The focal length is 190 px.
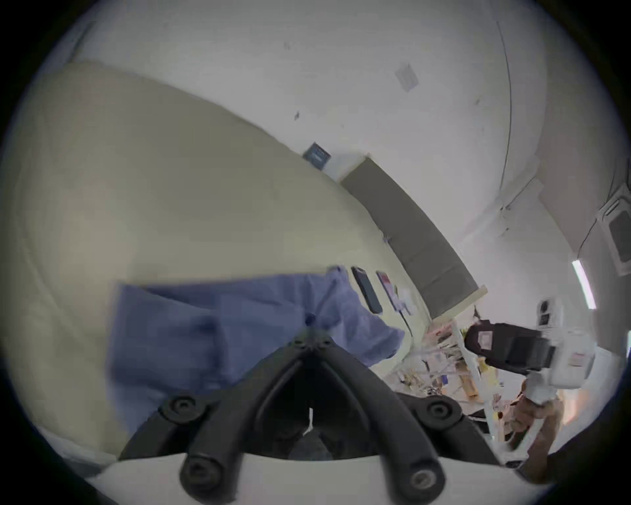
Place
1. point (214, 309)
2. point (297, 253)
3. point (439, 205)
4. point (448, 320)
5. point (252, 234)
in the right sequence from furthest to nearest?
1. point (439, 205)
2. point (448, 320)
3. point (297, 253)
4. point (252, 234)
5. point (214, 309)

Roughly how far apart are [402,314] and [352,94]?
48.77 inches

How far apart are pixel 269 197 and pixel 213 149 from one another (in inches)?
7.60

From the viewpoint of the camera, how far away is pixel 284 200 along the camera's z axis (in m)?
0.470

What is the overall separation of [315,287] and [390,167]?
159.1cm

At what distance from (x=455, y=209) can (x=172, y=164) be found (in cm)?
301.4

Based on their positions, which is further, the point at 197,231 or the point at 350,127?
the point at 350,127

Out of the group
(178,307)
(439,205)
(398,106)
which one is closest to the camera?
(178,307)

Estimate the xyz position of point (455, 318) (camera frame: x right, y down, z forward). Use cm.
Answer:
(67.3, 31.4, 70.4)

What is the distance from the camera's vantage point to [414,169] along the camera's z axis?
5.138ft

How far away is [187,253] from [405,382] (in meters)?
1.676

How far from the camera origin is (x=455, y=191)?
206.5cm

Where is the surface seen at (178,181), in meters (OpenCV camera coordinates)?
(-0.220, -0.115, 0.231)

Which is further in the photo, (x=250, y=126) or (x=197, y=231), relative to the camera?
(x=250, y=126)

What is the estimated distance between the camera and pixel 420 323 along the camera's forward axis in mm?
673

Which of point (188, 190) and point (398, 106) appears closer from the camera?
point (188, 190)

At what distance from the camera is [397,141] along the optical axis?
4.109 ft

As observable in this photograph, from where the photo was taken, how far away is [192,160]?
0.283m

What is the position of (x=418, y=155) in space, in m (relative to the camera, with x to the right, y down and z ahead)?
(0.970, -0.925, 1.429)

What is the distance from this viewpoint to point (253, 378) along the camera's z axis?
2.46 inches

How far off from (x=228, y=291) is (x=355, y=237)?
1.916 ft

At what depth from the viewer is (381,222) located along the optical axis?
1.040 m

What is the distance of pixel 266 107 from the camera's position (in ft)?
2.628
